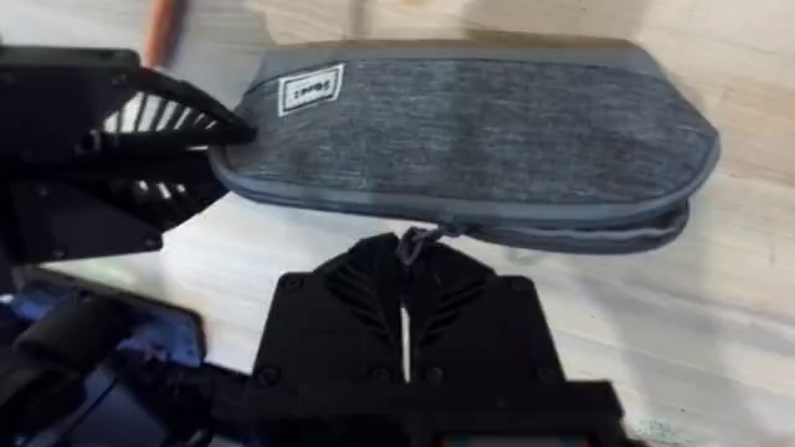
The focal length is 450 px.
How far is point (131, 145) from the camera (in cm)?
20.0
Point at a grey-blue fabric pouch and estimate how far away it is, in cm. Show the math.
Pixel: (534, 144)
Opposite edges: (258, 137), (718, 151)
Size in pixels = sqrt((718 - 258)**2 + (151 - 137)**2) = 460 px
Physical size ~ 20.2 cm
Depth = focal length * physical size / size in pixels = 450 * 20.2 / 460 = 19.8 cm
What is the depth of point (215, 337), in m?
0.42
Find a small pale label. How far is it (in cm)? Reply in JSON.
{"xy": [307, 88], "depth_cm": 22.2}
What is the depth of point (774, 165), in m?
0.24
